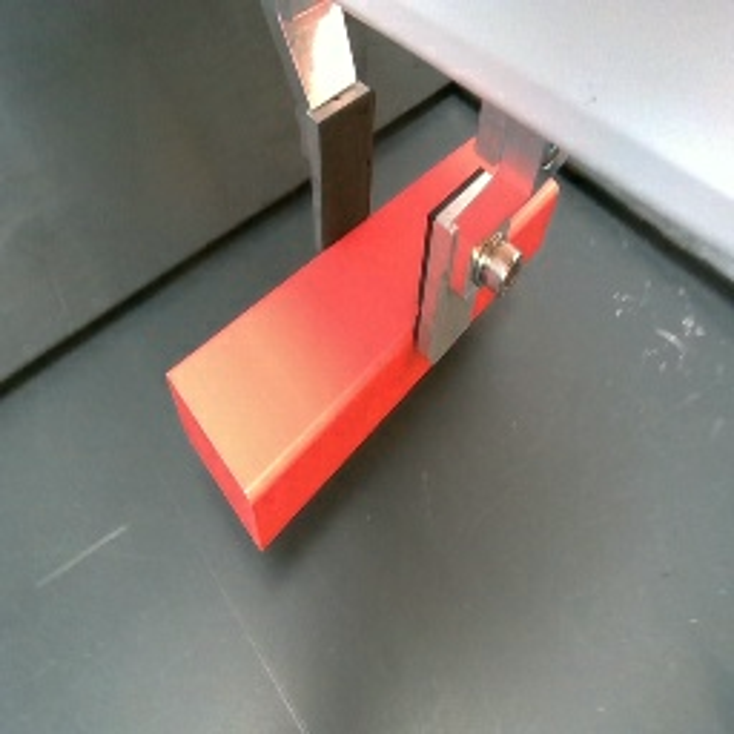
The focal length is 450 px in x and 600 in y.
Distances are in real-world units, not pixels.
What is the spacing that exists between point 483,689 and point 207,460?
0.344 feet

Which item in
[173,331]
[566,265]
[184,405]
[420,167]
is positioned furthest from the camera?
[420,167]

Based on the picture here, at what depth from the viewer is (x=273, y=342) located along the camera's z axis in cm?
14.1

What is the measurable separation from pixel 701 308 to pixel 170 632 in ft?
0.87

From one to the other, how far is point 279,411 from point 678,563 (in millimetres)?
153

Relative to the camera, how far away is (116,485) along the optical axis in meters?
0.17

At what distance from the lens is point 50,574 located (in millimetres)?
152

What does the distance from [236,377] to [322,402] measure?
2.7 cm

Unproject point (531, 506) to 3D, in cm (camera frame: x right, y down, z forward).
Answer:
(6.7, 3.9, 17.3)

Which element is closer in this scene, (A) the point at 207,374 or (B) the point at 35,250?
(A) the point at 207,374

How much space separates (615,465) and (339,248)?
0.13 metres

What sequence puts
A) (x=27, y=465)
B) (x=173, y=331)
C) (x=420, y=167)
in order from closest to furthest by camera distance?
(x=27, y=465) < (x=173, y=331) < (x=420, y=167)

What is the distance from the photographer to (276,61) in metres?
0.23

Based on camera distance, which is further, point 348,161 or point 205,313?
point 205,313

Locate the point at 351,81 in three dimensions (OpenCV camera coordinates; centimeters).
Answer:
(-0.2, -6.9, 14.1)

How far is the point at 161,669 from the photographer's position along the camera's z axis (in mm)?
141

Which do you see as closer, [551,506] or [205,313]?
[551,506]

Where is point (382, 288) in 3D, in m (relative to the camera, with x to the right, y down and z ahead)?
(0.008, -0.021, 0.154)

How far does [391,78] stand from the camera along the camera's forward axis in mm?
268

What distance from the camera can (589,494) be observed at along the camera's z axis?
17.7cm

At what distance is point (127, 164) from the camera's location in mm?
195

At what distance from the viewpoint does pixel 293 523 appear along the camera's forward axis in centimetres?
16.5

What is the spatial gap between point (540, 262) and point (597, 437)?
79 mm
